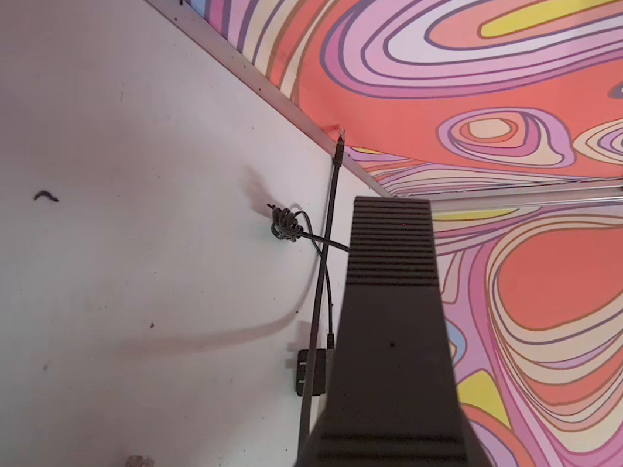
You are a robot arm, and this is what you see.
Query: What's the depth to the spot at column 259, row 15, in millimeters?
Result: 291 millimeters
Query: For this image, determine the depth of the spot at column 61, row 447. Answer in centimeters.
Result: 18.5 centimeters
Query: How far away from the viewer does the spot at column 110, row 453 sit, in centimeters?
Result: 20.3 centimeters
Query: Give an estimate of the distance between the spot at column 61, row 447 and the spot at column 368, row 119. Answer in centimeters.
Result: 36.8 centimeters
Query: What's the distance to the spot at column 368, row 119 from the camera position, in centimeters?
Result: 44.4 centimeters
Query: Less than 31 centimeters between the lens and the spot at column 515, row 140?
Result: nope
